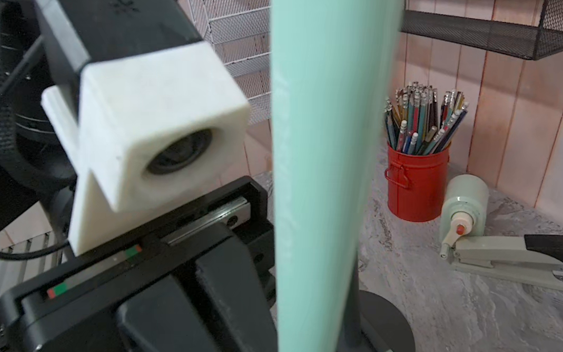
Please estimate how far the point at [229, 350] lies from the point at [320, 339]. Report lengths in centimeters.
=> I get 6.2 centimeters.
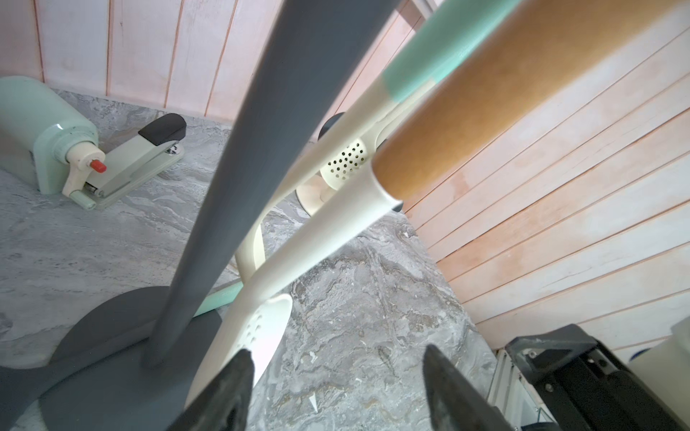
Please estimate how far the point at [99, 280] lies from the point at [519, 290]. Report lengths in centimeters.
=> I get 84.9 centimeters.
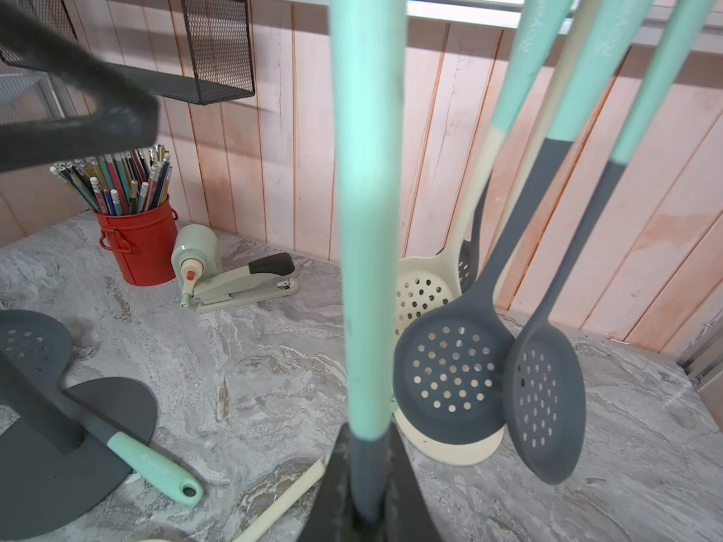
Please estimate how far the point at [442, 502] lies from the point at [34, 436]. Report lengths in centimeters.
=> I get 41.5 centimeters.
